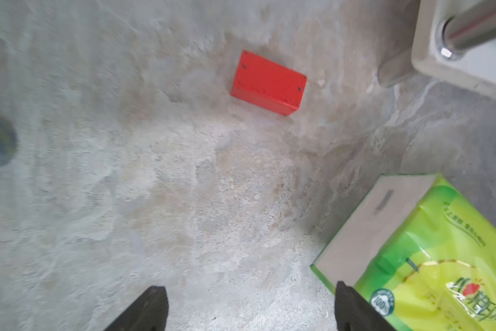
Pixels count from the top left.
[request] State whether the red block appears left or right of the gripper.
[reply] Right.
[request] Should the gripper go up or down in the onboard camera view so it's aimed squarely at the red block?
[reply] Up.
[request] Give me the range from the camera to the red block. Measure in mm.
[reply] 181 mm.
